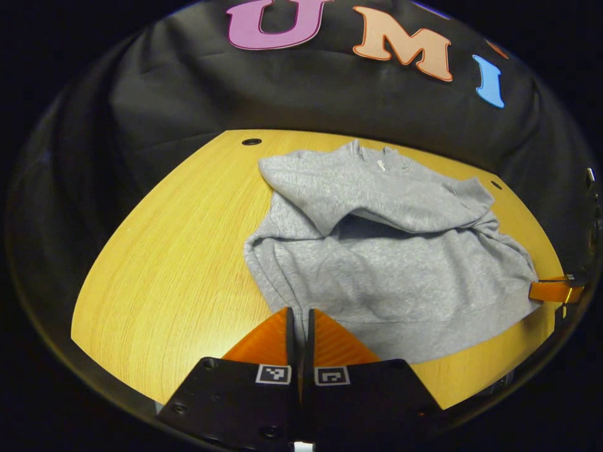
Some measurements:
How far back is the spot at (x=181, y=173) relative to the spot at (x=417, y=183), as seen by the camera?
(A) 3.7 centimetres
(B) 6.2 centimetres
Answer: (B) 6.2 centimetres
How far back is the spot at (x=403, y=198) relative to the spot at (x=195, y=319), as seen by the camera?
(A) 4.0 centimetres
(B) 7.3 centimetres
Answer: (B) 7.3 centimetres
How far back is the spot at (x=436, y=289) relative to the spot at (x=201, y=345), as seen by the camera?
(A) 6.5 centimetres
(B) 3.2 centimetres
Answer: (B) 3.2 centimetres
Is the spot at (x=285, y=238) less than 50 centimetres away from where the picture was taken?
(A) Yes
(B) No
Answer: (A) Yes
